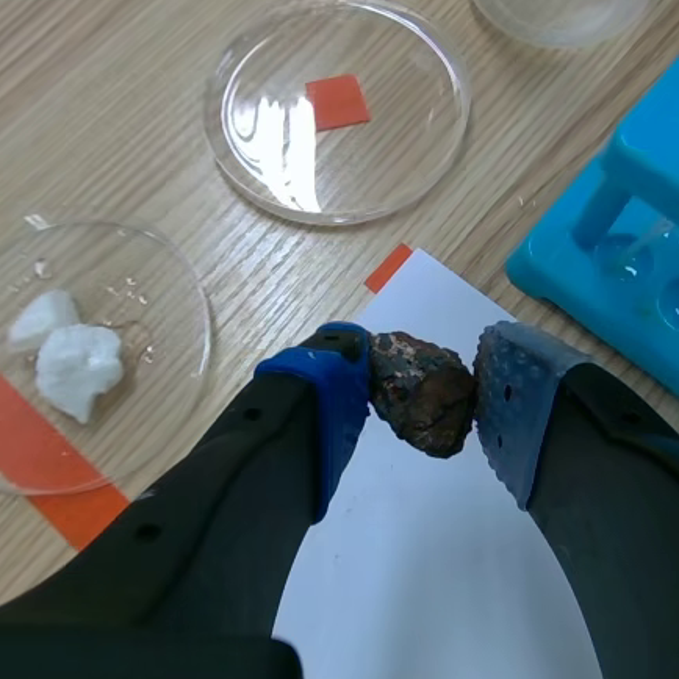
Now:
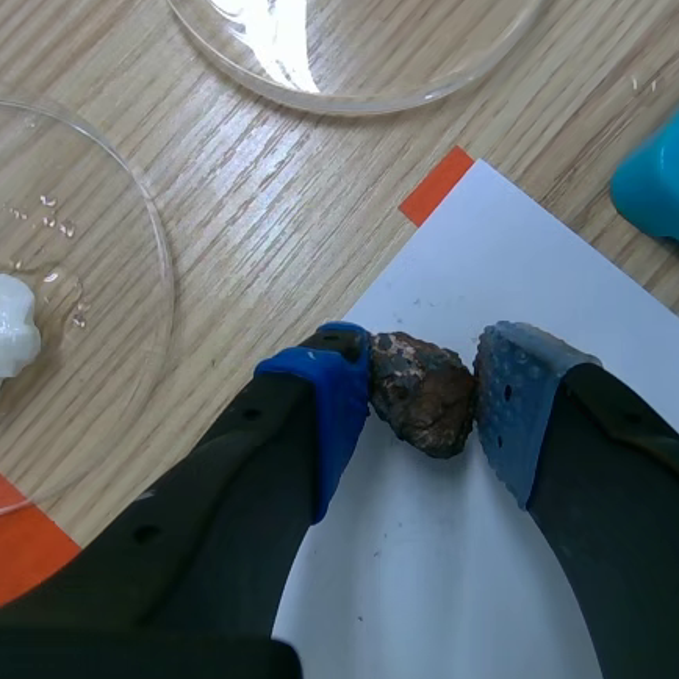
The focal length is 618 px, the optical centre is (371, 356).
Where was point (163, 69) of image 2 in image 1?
[210, 198]
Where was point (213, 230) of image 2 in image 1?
[240, 299]
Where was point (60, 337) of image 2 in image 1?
[135, 369]
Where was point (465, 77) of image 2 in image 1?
[407, 199]
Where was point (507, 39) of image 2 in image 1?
[435, 175]
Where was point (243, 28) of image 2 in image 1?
[261, 172]
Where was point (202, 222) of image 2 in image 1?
[232, 294]
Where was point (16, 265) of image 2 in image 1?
[108, 322]
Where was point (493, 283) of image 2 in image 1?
[427, 330]
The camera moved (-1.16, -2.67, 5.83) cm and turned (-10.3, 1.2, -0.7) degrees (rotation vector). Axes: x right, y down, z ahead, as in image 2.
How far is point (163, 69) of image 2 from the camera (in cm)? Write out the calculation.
Same point in image 1: (210, 198)
Lens distortion: small
Corrected for the turn = (210, 198) rotated by (10.3, -1.2, 0.7) degrees = (188, 69)
Shift in x = 188 − 163 = 25 px
Pixels from centre = 188 − 371 = -183 px
Depth = (focal length × move right − pixels from centre × move ahead) ÷ shift = (618 × (-1.16) − (-183) × 5.83) ÷ 25 = (-716.88 − (-1066.89)) ÷ 25 = 350.01 ÷ 25 = 14.0 cm
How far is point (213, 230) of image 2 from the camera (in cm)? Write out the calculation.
Same point in image 1: (240, 299)
Lens distortion: small
Corrected for the turn = (240, 299) rotated by (10.3, -1.2, 0.7) degrees = (223, 181)
Shift in y = 181 − 230 = -49 px
Pixels from centre = 181 − 356 = -175 px
Depth = (focal length × move down − pixels from centre × move ahead) ÷ shift = (618 × (-2.67) − (-175) × 5.83) ÷ (-49) = (-1650.06 − (-1020.25)) ÷ (-49) = -629.81 ÷ (-49) = 12.9 cm
